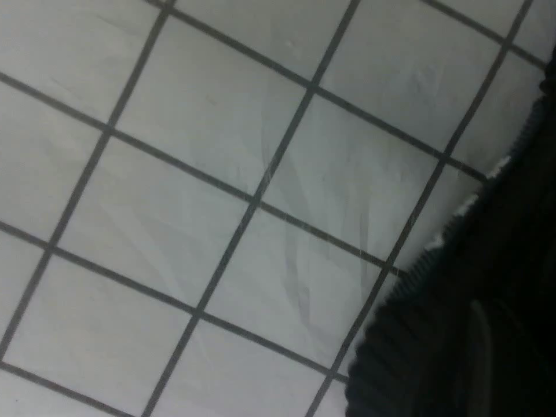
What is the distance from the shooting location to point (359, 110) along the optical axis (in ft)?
0.544

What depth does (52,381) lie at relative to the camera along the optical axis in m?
0.171

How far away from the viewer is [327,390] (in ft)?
0.579

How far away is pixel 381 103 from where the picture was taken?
16.6 centimetres

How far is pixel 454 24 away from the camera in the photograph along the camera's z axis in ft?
0.542

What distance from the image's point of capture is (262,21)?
0.533 feet

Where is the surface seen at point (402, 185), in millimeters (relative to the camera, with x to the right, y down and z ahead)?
(41, -8, 169)

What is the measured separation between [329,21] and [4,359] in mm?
147

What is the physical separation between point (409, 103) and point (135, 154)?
8.7 cm

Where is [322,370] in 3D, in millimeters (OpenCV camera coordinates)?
(15, 54, 175)

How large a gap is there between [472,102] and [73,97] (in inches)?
4.89

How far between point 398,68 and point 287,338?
95 mm

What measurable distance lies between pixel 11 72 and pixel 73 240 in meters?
0.053

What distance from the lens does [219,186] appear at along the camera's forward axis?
16.6 centimetres

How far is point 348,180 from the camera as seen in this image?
0.167 meters

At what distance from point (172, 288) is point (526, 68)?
5.32 inches

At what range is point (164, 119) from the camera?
0.163 m

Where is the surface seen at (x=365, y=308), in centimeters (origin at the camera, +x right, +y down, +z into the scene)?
(2.9, 3.4, 17.4)
